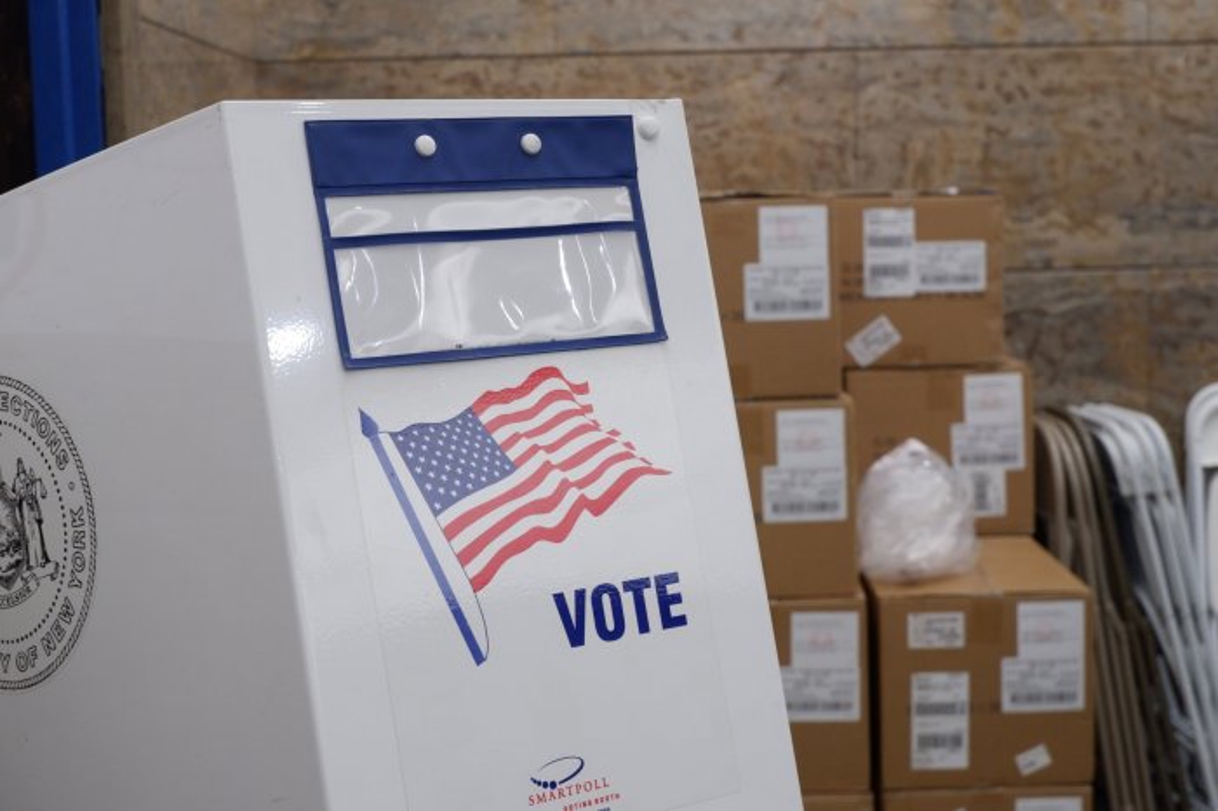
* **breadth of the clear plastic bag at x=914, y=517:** 0.7 ft.
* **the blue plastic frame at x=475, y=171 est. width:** 1.0 ft.
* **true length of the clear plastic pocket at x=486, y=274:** 1.0 ft.
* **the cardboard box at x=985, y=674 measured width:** 1.3 ft.
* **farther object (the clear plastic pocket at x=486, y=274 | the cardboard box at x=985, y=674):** The cardboard box.
